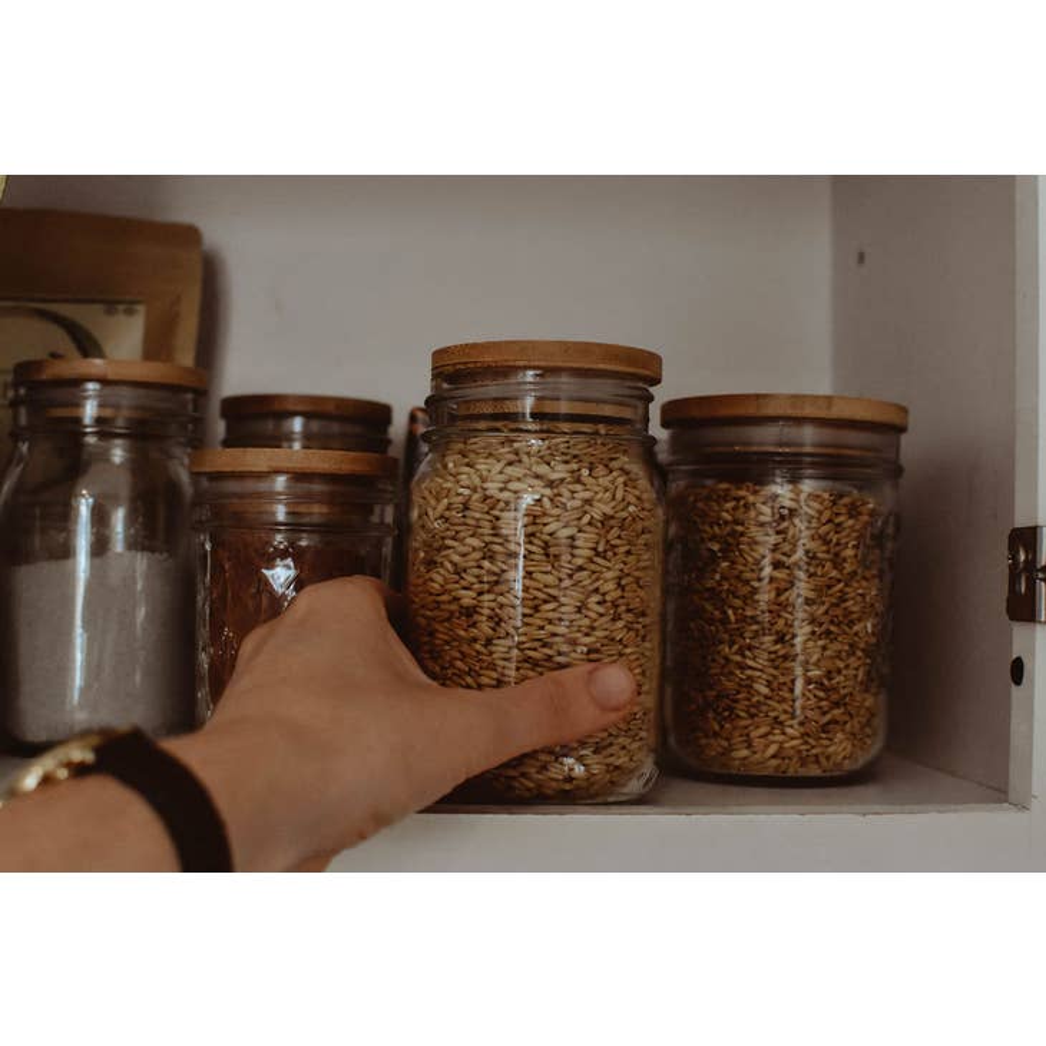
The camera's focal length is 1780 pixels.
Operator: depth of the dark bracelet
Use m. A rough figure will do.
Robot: 0.54
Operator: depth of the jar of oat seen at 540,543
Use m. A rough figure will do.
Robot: 0.64
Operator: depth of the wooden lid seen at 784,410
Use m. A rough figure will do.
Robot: 0.71
